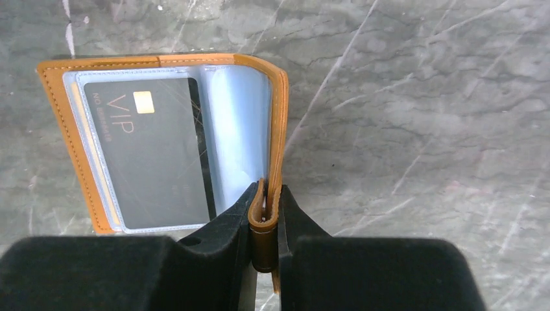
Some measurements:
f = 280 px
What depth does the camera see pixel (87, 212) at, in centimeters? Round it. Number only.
18
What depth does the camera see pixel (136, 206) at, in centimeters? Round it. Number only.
17
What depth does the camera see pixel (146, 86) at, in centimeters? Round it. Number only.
15
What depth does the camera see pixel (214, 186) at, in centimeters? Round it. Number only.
17
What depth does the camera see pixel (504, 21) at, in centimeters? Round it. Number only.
14
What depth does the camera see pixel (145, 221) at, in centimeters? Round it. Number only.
17
